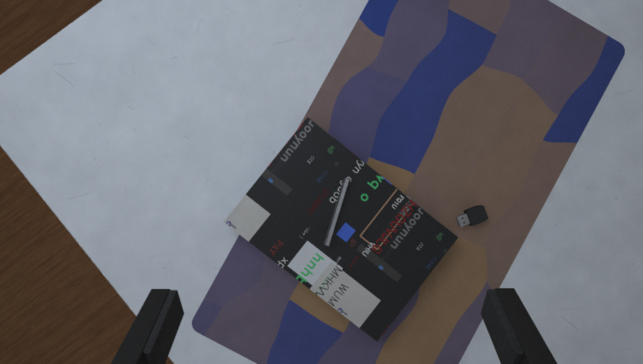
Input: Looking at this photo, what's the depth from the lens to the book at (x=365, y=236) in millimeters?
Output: 424 mm
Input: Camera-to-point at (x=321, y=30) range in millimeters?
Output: 447 mm
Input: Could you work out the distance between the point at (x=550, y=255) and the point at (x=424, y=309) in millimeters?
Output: 159 mm
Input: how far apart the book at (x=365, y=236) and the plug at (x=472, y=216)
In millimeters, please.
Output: 126 mm
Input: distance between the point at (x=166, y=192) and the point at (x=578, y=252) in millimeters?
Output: 474 mm
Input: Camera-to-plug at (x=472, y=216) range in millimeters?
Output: 446 mm
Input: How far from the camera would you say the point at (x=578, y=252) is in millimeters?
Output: 462 mm
